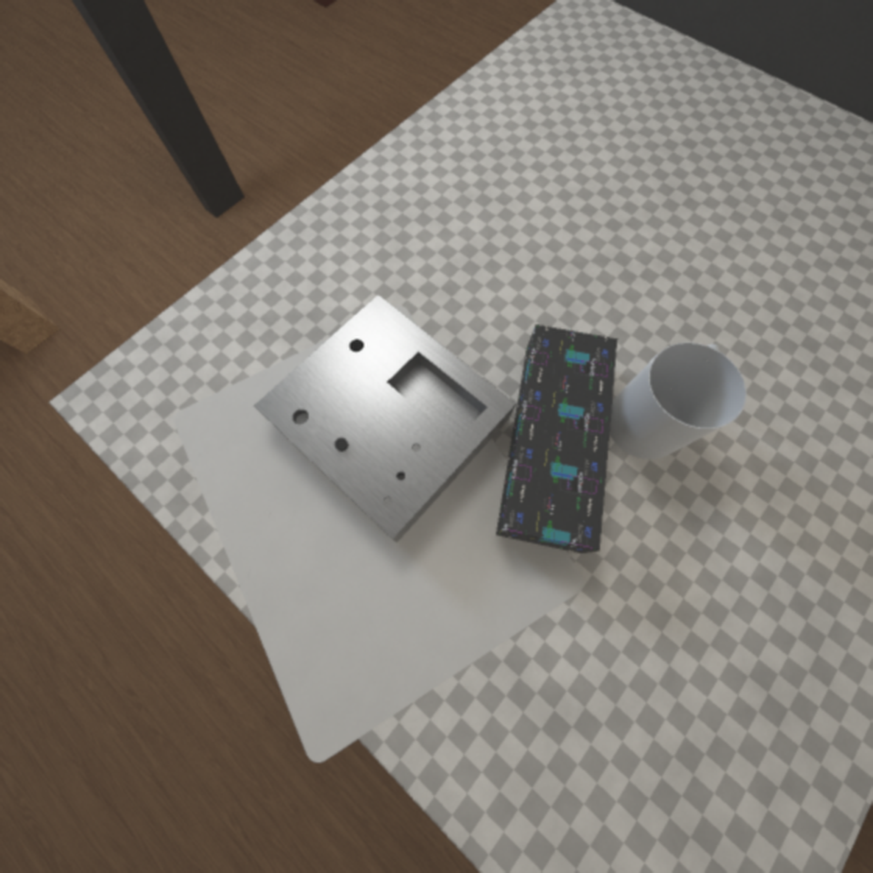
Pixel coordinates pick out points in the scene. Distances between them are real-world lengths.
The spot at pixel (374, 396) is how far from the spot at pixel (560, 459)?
21.4 centimetres.
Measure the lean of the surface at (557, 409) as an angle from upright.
90 degrees.
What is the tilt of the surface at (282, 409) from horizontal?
0 degrees.
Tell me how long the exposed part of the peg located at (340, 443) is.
0.7 centimetres.
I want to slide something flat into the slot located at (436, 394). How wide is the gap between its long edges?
5.5 centimetres.
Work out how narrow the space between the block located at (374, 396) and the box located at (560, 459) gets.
0.6 centimetres.
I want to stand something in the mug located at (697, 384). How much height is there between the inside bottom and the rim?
10.7 centimetres.
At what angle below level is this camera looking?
71 degrees.
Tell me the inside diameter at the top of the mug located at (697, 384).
9.1 centimetres.
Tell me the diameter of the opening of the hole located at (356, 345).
2.0 centimetres.
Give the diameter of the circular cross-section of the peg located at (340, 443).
1.4 centimetres.
